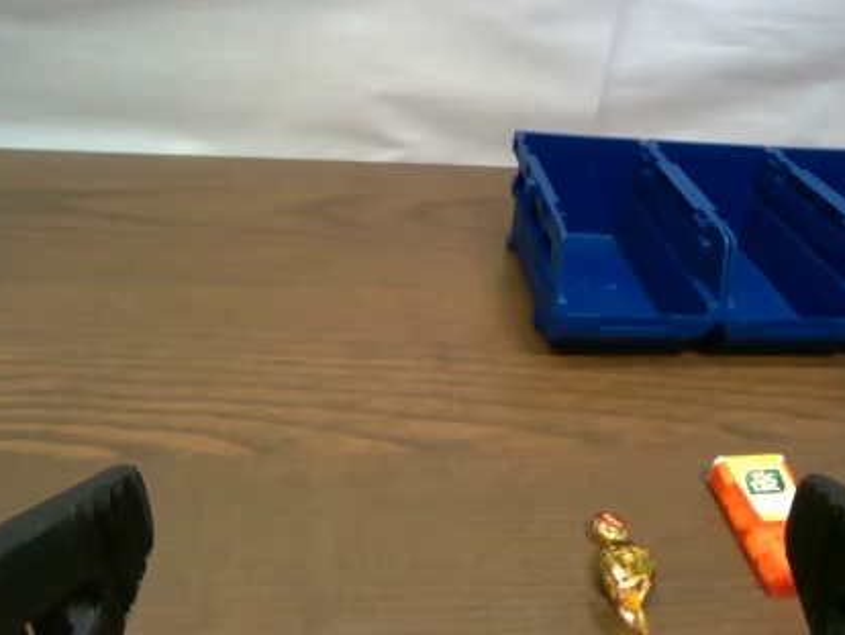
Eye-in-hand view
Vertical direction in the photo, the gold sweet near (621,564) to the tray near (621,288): up.
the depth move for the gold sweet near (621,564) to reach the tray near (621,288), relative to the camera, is farther
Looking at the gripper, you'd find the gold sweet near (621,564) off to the right in this shot.
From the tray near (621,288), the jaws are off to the left as seen in the photo.
